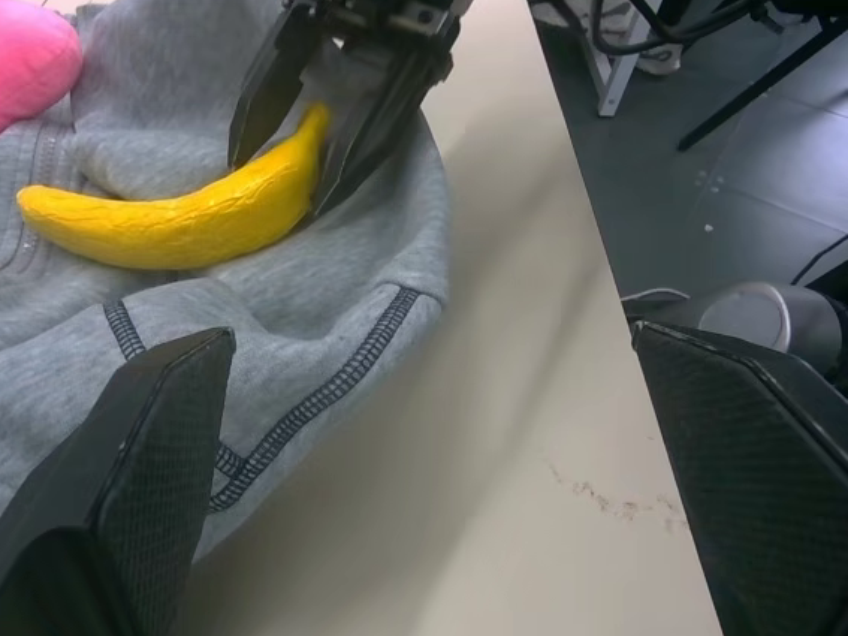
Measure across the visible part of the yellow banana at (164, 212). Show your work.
Real size ~ 10.1 cm
Endpoints: (56, 243), (317, 169)
Apparent size = sqrt((317 - 56)**2 + (243 - 169)**2) = 271 px
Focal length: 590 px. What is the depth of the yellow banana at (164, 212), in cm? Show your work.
Distance = focal length * real size / apparent size = 590 * 10.1 / 271 = 22.0 cm
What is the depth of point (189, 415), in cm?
7.9
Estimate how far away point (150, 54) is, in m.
0.26
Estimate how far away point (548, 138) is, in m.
0.34
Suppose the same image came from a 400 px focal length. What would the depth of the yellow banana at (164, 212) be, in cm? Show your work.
Distance = focal length * real size / apparent size = 400 * 10.1 / 271 = 14.9 cm
